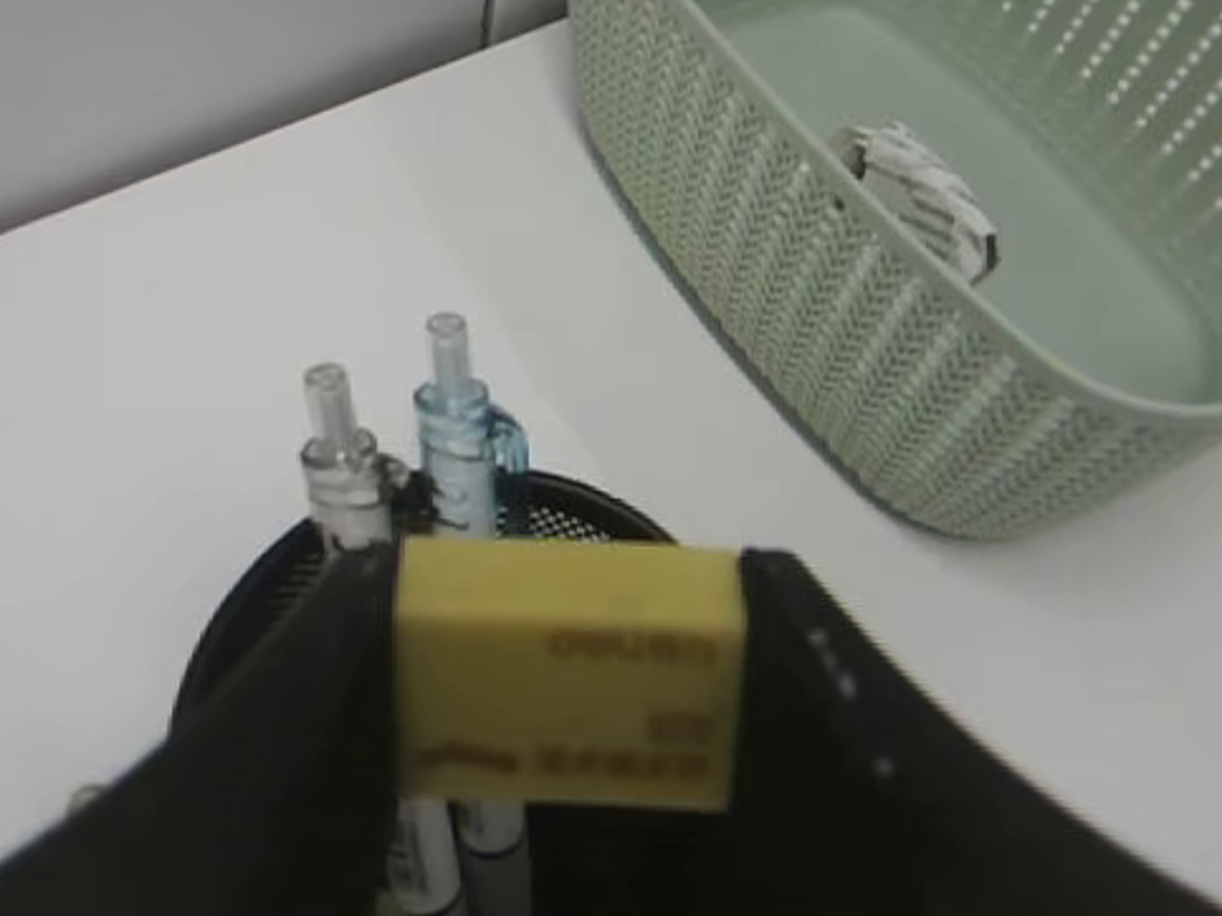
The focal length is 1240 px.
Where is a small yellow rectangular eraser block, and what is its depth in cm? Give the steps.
Position in the image: (567, 669)
Edge pixels: (396, 665), (739, 680)
Span in the image = √((739 − 396)² + (680 − 665)²) = 343 px
Actual span ≈ 2.9 cm
Distance = focal length × actual span / span in the image = 1240 × 2.9 / 343 = 10.5 cm
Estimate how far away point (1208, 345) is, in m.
0.345
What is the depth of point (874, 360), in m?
0.266
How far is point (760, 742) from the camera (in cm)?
10.3
